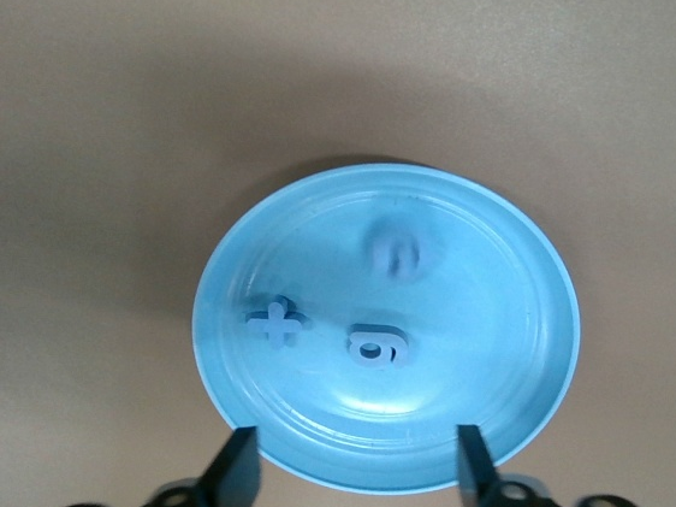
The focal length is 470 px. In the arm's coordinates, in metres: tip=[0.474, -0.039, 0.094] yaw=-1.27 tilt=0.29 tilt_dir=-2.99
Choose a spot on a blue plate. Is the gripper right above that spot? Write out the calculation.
Blue plate: pixel (383, 305)
Going straight down, the gripper lands at: (373, 314)
Gap right in the picture ≈ 0.006 m
Gap up in the picture ≈ 0.005 m
Picture right, in the arm's axes = (cos(yaw), sin(yaw)) = (cos(-1.27), sin(-1.27)) = (0.296, -0.955)
Picture up, in the arm's axes = (-sin(yaw), cos(yaw)) = (0.955, 0.296)
Move = gap right × picture right + gap up × picture up = 0.006 × (0.296, -0.955) + 0.005 × (0.955, 0.296) = (0.007, -0.004) m
New position = tip + move = (0.474, -0.039) + (0.007, -0.004) = (0.481, -0.043) m
Distance to move = √(0.007² + (-0.004)²) = 0.008 m
Lined up (within 0.02 m)? 0.008 < 0.02, so yes
